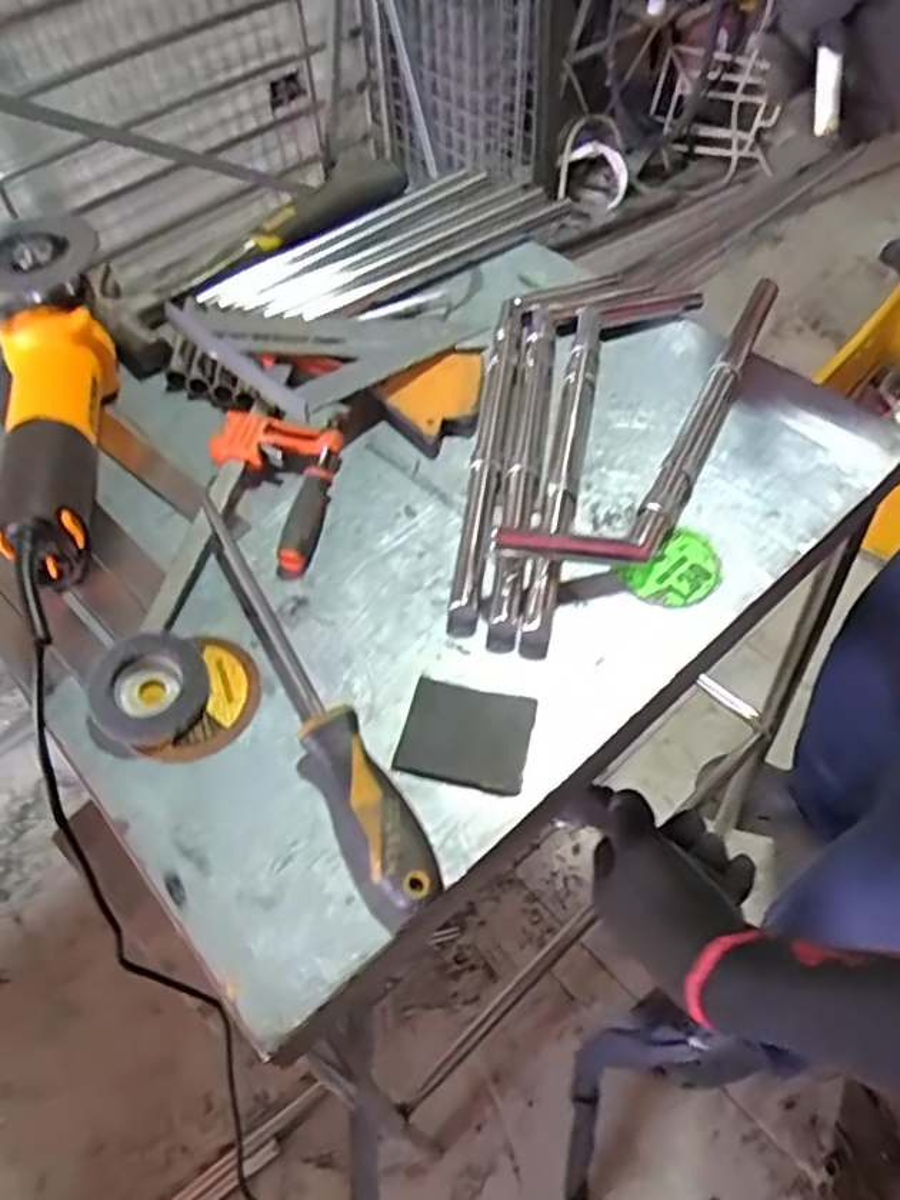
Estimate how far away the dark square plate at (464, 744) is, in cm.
44.3
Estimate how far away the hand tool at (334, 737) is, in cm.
45.8
